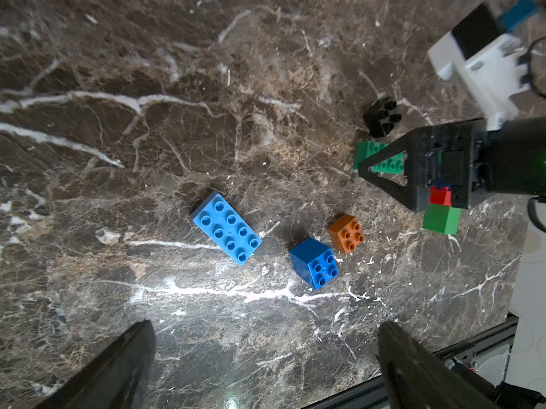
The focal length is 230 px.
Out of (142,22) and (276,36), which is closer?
(142,22)

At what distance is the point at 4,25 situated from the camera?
14.0cm

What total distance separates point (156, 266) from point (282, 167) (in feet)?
0.498

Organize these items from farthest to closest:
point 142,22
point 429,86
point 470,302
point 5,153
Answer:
point 470,302
point 429,86
point 142,22
point 5,153

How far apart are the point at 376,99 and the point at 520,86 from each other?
12.6 centimetres

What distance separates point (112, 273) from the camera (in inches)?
7.35

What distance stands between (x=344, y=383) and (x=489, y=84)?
38.1 centimetres

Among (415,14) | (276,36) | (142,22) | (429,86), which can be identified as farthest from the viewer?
(429,86)

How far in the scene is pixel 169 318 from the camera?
0.214 metres

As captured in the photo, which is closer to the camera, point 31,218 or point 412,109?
point 31,218

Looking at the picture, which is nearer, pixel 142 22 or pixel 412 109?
pixel 142 22

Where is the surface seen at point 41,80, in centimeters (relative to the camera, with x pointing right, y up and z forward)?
(-16.0, 8.0, 15.1)

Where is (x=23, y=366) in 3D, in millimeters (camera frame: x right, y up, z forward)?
(-194, -118, 168)

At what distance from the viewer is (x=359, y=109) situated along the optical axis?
0.921 ft

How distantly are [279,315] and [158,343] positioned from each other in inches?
5.15

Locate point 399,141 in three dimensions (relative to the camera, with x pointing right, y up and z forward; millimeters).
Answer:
(115, 54, 215)

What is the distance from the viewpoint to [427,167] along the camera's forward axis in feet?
0.649

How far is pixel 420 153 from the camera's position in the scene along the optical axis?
0.646ft

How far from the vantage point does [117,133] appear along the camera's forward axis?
0.575 ft

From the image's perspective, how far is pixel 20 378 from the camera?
16.9 centimetres

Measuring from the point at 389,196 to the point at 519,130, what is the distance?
6.04 inches

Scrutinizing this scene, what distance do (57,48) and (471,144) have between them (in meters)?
0.310

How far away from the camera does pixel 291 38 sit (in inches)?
9.04
